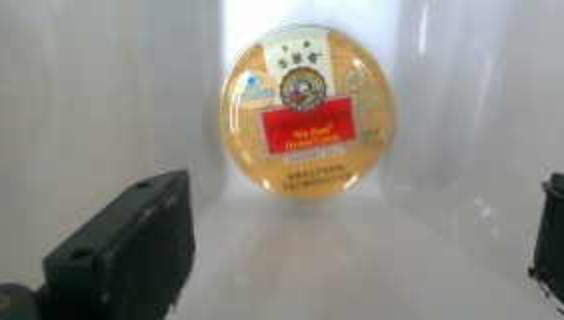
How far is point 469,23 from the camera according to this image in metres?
0.191

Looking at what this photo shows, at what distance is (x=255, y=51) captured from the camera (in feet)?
0.633

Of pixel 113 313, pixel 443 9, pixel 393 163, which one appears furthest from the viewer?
pixel 393 163

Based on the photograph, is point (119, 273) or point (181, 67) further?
point (181, 67)

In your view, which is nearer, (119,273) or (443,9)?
(119,273)

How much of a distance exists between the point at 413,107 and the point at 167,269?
0.152m

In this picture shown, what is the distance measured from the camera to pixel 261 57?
0.635 ft

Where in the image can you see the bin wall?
[49,87]

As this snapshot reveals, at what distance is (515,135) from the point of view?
0.206m

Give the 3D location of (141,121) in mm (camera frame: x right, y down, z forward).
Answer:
(-63, -17, 203)

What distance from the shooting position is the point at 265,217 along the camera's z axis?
0.221 m

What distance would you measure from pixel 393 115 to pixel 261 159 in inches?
2.58

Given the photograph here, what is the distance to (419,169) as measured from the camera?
0.698ft

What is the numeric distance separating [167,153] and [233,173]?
0.032m

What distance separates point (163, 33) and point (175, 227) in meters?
0.128

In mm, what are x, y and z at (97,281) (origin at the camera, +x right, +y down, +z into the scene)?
(-26, 17, 64)

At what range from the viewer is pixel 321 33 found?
0.623ft

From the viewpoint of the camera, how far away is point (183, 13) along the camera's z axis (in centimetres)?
19.1
